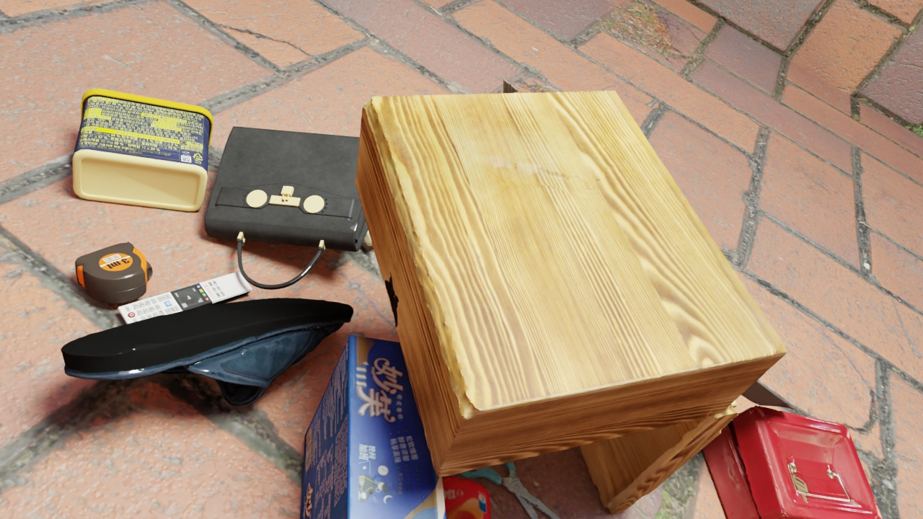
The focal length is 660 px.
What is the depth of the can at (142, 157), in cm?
73.1
